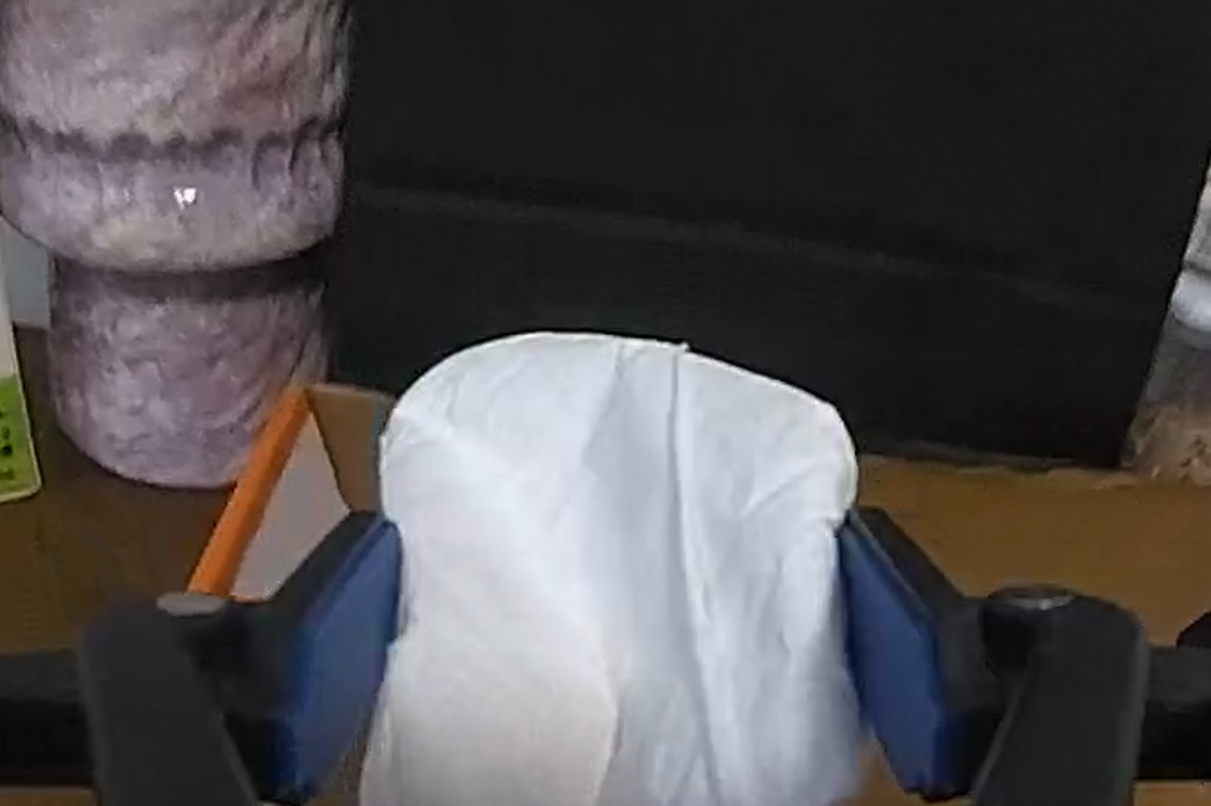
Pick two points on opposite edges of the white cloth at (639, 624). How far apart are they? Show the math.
Real size ≈ 4.5 cm
Edges: (401, 615), (840, 633)
Size in pixels = √((840 − 401)² + (633 − 615)²) = 439 px
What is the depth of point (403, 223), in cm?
39.8
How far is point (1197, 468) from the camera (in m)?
0.418
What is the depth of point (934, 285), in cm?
39.1
